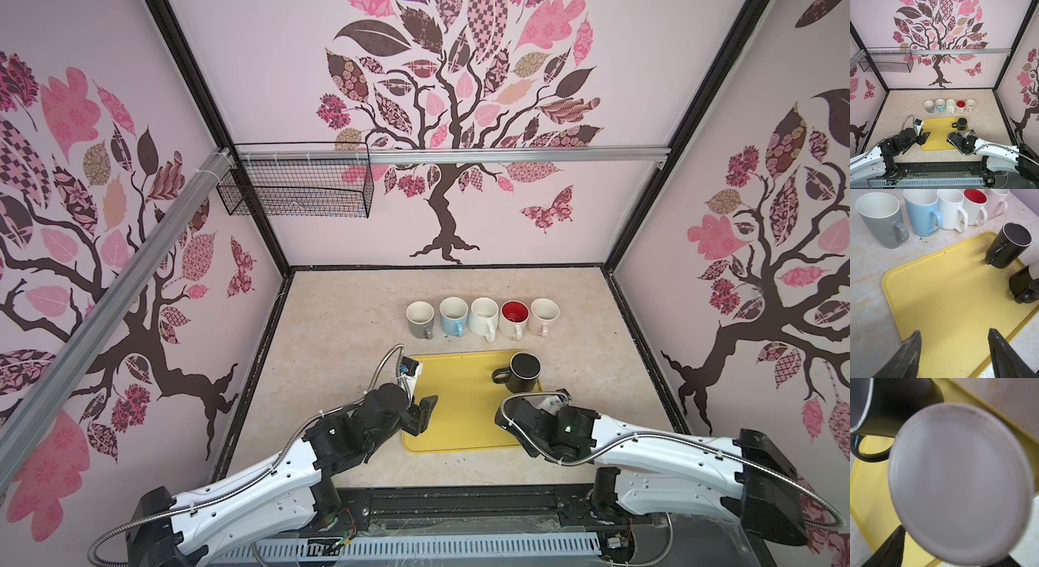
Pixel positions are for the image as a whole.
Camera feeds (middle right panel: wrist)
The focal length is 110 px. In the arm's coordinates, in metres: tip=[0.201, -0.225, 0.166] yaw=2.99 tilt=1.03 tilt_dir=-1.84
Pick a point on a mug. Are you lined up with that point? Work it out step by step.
Mug: at (1022, 279)
Spot straight below the gripper: (940, 343)
Gap right in the picture ≈ 0.194 m
Gap up in the picture ≈ 0.129 m
Picture right, in the arm's axes = (cos(yaw), sin(yaw)) = (cos(2.99), sin(2.99)) = (-0.989, 0.151)
Picture up, in the arm's axes = (-sin(yaw), cos(yaw)) = (-0.151, -0.989)
Move = gap right · picture right + gap up · picture up = 0.194 · (-0.989, 0.151) + 0.129 · (-0.151, -0.989) = (-0.211, -0.098) m
Target = tip + move = (0.201, -0.225) + (-0.211, -0.098) = (-0.010, -0.323) m
Distance to move = √((-0.211)² + (-0.098)²) = 0.233 m
Lined up (within 0.02 m)? 0.233 ≥ 0.02, so no
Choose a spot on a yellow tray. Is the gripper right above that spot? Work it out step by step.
Yellow tray: at (948, 291)
Spot straight below the gripper: (940, 343)
Gap right in the picture ≈ 0.015 m
Gap up in the picture ≈ 0.106 m
Picture right, in the arm's axes = (cos(yaw), sin(yaw)) = (cos(2.99), sin(2.99)) = (-0.989, 0.151)
Picture up, in the arm's axes = (-sin(yaw), cos(yaw)) = (-0.151, -0.989)
Move = gap right · picture right + gap up · picture up = 0.015 · (-0.989, 0.151) + 0.106 · (-0.151, -0.989) = (-0.031, -0.103) m
Target = tip + move = (0.201, -0.225) + (-0.031, -0.103) = (0.170, -0.328) m
Distance to move = √((-0.031)² + (-0.103)²) = 0.108 m
Lined up (within 0.02 m)? 0.108 ≥ 0.02, so no
